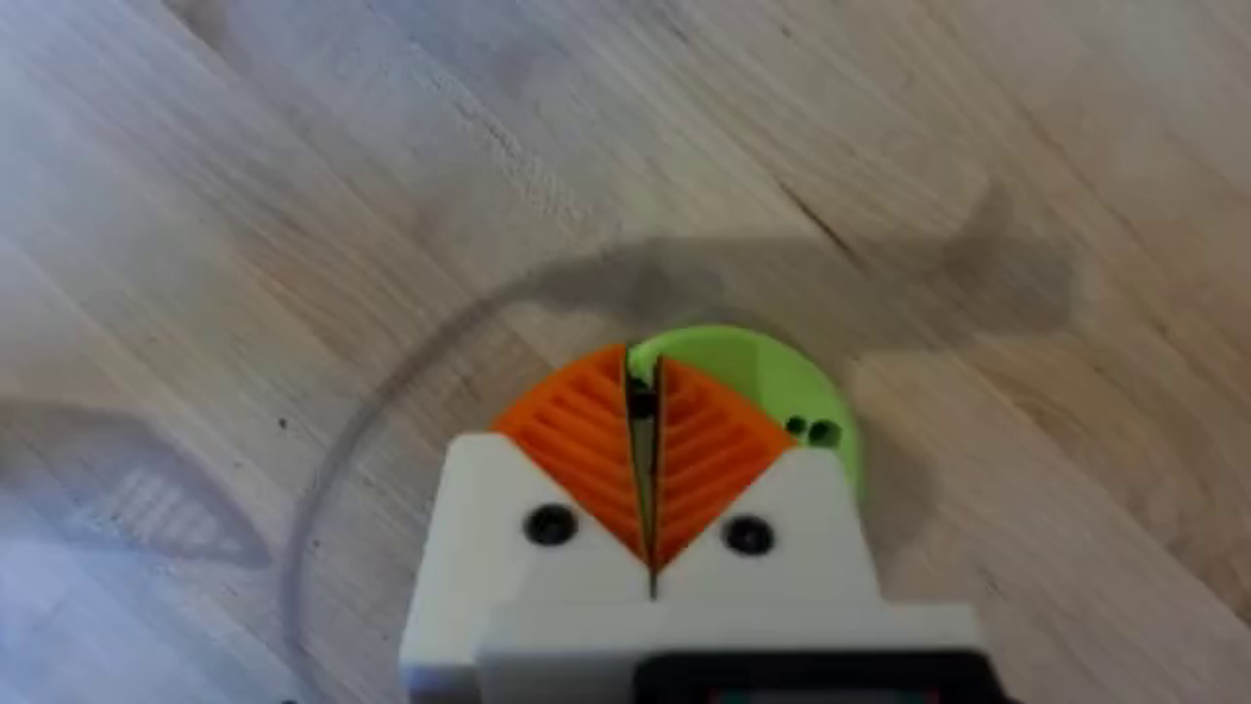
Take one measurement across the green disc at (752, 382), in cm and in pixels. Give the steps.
True span ≈ 6.5 cm
Edge pixels: (661, 333), (858, 440)
Apparent span = √((858 - 661)² + (440 - 333)²) = 224 px
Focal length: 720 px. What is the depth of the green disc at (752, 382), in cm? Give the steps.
Depth = focal length · true span / apparent span = 720 · 6.5 / 224 = 20.9 cm
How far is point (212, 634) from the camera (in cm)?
23.9
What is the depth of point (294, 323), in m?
0.230
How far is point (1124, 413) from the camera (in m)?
0.226
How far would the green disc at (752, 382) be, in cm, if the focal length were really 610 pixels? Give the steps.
Depth = focal length · true span / apparent span = 610 · 6.5 / 224 = 17.7 cm
